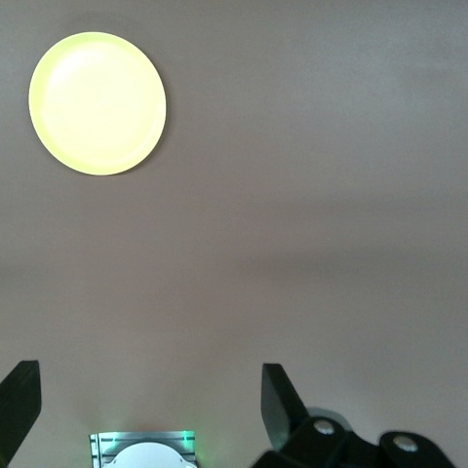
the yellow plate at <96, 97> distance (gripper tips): 17.6 inches.
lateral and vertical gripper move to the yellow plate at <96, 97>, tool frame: 4.0 inches to the left and 8.2 inches up.
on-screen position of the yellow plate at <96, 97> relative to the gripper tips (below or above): Above.
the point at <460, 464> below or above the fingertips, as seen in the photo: Below.
